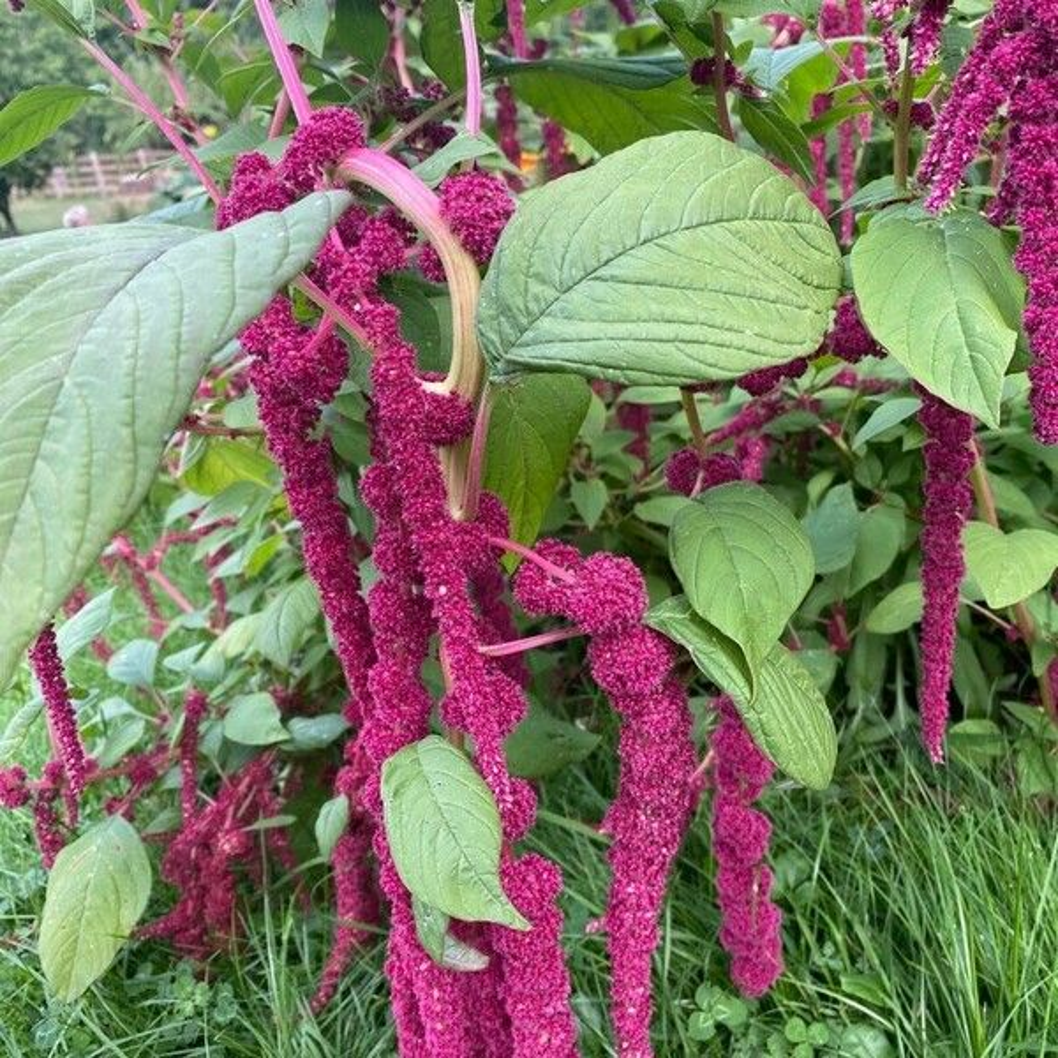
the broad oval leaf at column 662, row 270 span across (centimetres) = 10
